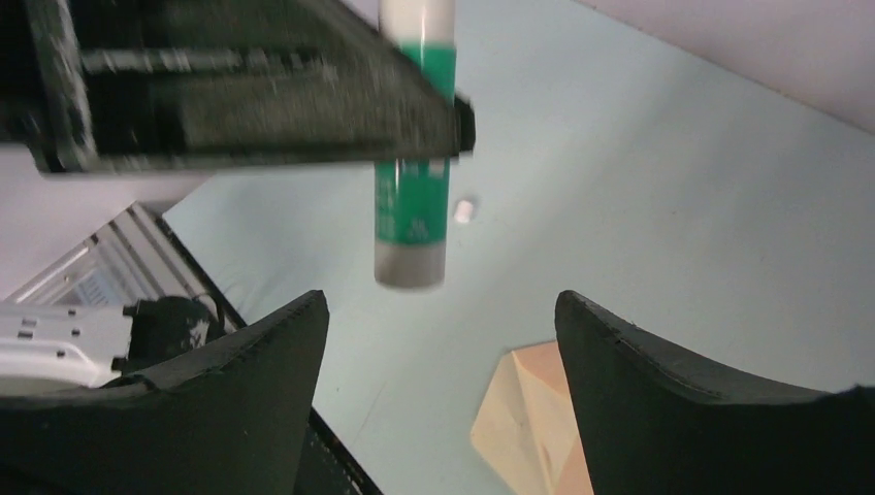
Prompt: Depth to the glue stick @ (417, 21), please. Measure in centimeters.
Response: 9.8

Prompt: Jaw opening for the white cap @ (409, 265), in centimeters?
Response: 1.2

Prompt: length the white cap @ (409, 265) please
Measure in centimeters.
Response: 1.8

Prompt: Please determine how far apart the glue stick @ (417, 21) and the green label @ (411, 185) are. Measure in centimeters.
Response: 3.6

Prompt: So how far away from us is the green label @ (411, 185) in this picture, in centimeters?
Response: 10.8

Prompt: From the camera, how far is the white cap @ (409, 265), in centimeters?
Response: 11.5

